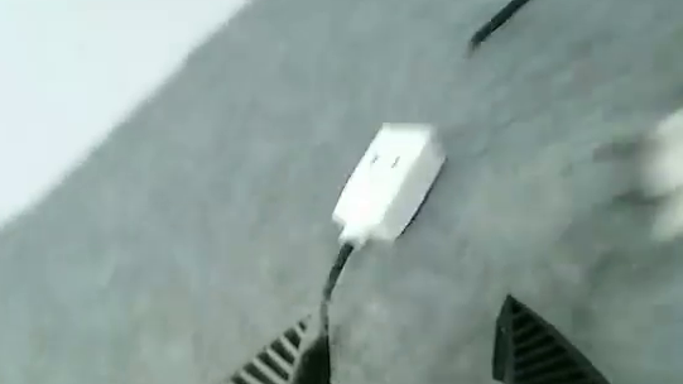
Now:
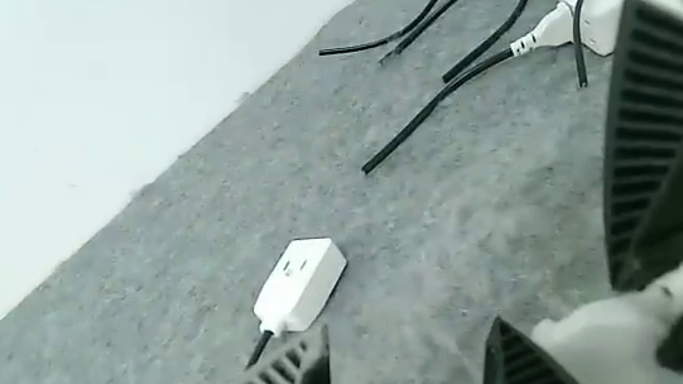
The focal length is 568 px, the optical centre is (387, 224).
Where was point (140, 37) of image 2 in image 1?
out of view
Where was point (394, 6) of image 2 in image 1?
out of view
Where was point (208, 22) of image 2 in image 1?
out of view
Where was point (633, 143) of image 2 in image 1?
on the gripper
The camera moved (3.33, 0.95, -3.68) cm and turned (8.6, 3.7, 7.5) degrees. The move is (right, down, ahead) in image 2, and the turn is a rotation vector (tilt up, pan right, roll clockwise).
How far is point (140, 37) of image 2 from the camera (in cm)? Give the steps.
In image 1: out of view, so can't triangulate
Estimated depth ≈ 42.7 cm
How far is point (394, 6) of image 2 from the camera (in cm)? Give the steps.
In image 1: out of view, so can't triangulate
Estimated depth ≈ 46.2 cm
